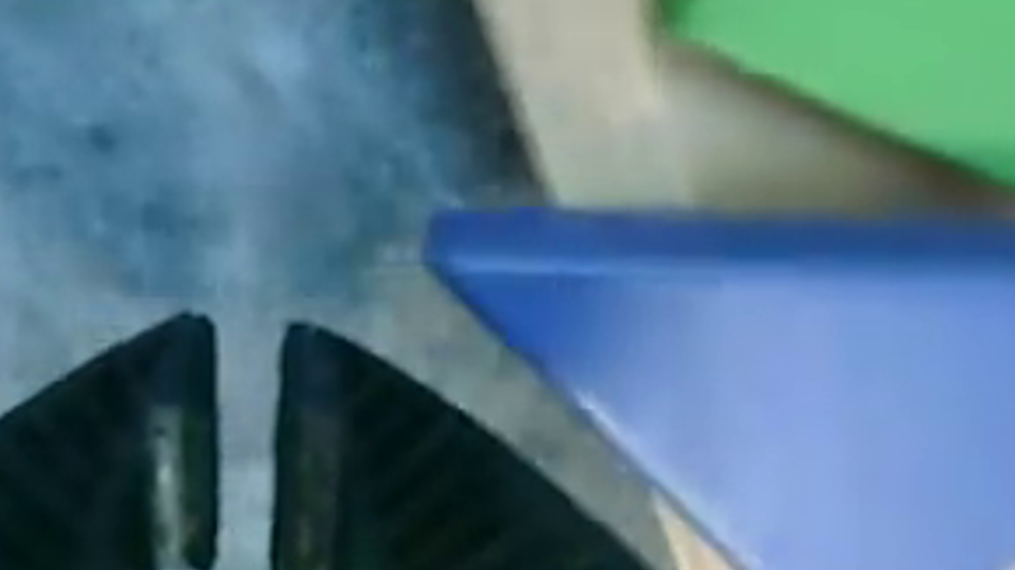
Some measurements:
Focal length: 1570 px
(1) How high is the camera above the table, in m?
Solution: approx. 0.115 m
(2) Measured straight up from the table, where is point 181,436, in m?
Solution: approx. 0.017 m
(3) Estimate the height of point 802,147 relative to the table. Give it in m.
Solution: approx. 0.000 m
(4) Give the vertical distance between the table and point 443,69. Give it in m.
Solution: approx. 0.000 m
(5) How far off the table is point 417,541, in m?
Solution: approx. 0.028 m
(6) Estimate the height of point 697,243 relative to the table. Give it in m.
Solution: approx. 0.016 m
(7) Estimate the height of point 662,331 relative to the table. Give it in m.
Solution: approx. 0.019 m
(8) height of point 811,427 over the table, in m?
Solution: approx. 0.019 m
